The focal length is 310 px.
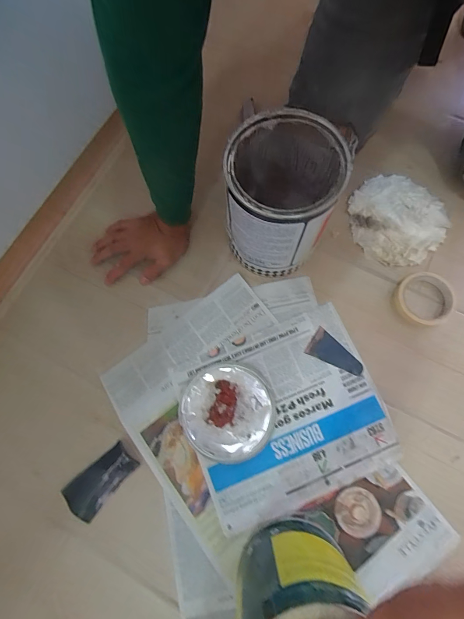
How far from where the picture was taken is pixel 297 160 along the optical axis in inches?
19.89

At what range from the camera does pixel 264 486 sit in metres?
0.483

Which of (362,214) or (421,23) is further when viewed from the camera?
(362,214)

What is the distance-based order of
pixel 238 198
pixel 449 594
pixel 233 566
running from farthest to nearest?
pixel 233 566, pixel 238 198, pixel 449 594

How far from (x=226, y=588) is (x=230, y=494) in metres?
0.123

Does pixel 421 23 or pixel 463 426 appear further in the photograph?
pixel 463 426

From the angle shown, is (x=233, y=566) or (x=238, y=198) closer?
(x=238, y=198)

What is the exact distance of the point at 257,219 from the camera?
0.400 m

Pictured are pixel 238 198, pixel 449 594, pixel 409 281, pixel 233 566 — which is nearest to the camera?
pixel 449 594

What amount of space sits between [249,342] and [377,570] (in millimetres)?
373

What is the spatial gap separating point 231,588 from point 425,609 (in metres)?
0.346

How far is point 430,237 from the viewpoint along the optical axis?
0.571m

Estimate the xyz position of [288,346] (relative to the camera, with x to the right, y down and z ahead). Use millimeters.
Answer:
(96, 62, 535)

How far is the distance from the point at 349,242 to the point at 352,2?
33.4 centimetres

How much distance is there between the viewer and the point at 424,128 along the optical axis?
0.657m

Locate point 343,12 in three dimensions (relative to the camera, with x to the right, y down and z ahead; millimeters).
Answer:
(152, -405, 429)

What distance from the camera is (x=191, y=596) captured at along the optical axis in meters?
0.450

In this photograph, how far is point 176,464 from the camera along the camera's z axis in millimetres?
497

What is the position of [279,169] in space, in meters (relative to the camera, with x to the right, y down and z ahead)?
(0.080, -0.237, 0.531)

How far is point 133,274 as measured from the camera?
0.575 m

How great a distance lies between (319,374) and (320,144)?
350mm

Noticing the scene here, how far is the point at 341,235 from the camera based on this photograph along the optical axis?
0.584 meters

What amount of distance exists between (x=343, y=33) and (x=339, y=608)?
0.680 m
